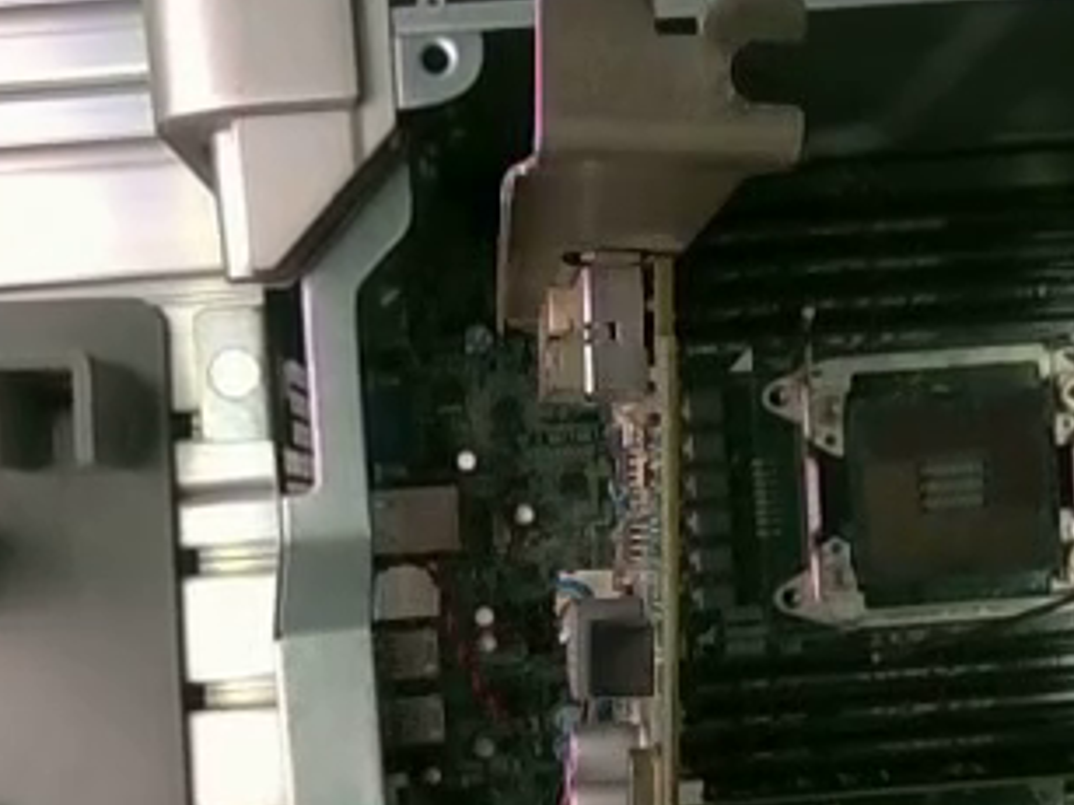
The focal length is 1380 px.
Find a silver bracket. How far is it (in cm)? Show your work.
Location: (271, 61)
Endpoints: (154, 114), (394, 94)
Apparent size = sqrt((394 - 154)^2 + (114 - 94)^2) = 241 px
Physical size: about 4.2 cm
Depth = focal length * physical size / apparent size = 1380 * 4.2 / 241 = 24.0 cm
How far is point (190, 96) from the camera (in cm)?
23.4
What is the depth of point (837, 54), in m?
0.279
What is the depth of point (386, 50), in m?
0.232
